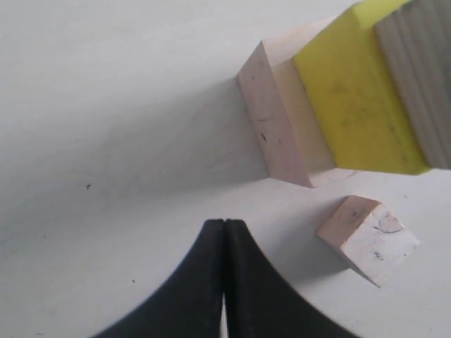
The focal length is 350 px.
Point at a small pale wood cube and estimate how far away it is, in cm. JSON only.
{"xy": [371, 239], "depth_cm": 21.9}
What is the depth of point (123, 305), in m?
0.236
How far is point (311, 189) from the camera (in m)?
0.254
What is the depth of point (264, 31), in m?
0.250
